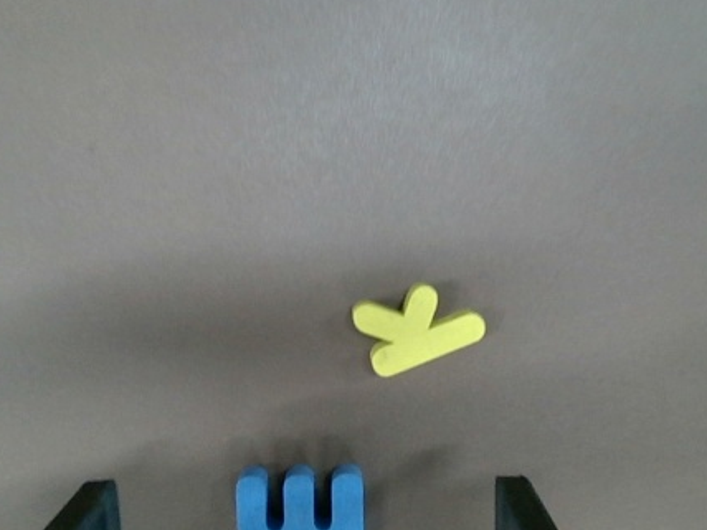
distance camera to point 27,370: 18.5 cm
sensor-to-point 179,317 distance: 18.6 cm
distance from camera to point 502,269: 18.8 cm
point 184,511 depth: 19.2 cm
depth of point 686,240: 19.0 cm
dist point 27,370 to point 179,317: 4.7 cm
